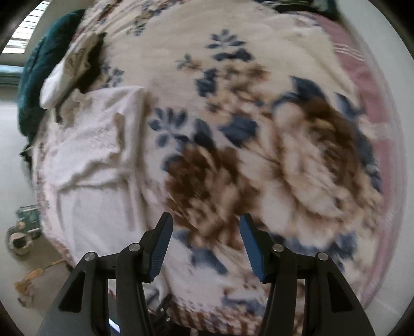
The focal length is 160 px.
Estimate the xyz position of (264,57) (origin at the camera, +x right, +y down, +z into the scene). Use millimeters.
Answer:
(88, -177, 174)

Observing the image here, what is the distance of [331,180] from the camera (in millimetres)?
159

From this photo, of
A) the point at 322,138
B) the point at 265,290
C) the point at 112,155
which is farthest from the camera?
the point at 112,155

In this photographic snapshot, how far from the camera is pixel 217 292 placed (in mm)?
233

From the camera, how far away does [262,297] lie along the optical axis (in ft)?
0.671

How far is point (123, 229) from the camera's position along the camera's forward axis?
27.3cm

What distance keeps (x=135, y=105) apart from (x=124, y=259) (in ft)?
0.833

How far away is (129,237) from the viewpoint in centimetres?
27.0

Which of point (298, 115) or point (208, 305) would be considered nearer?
point (298, 115)

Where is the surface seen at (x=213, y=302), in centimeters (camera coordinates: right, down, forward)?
(1.8, 24.9, 23.9)

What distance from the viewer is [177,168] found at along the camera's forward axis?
23.3 centimetres

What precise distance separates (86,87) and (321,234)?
62.3cm

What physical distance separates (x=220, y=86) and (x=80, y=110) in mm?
400

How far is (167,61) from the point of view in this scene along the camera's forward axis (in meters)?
0.226

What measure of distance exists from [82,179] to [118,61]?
1.006ft

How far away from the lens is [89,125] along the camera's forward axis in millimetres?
295

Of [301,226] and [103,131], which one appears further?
[103,131]
